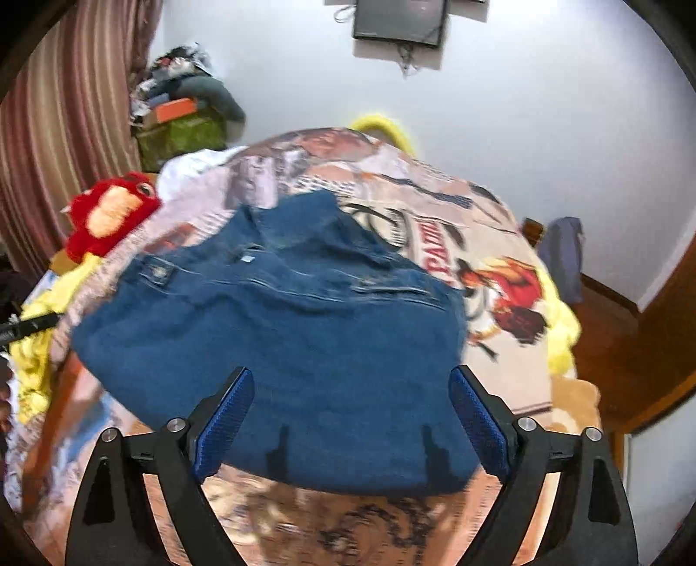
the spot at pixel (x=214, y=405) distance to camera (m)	0.078
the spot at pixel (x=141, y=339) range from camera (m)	0.246
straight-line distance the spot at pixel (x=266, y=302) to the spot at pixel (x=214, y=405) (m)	0.178
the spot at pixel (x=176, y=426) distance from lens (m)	0.063
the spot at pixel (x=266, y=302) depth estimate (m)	0.249
